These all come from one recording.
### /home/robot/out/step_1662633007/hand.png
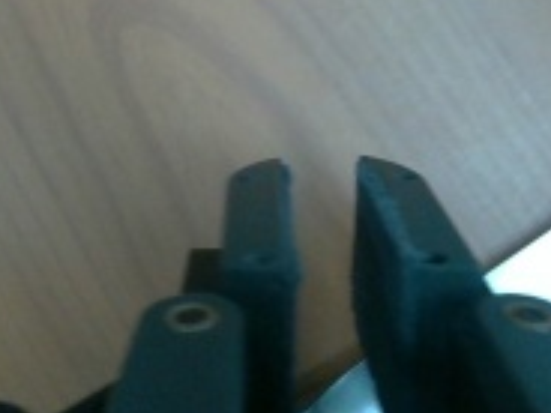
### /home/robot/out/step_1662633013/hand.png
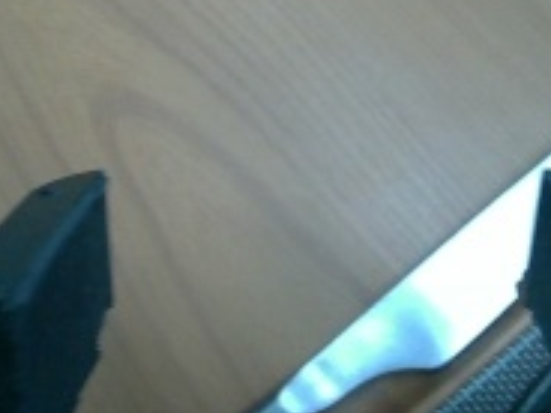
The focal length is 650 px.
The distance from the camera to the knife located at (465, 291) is 16.0 centimetres.
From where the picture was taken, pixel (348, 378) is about 15.8 centimetres away.
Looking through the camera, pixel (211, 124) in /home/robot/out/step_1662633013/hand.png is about 17.9 centimetres away.
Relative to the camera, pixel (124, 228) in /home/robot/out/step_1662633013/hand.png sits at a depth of 17.4 centimetres.
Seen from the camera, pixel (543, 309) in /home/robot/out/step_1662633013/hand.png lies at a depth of 9.8 centimetres.
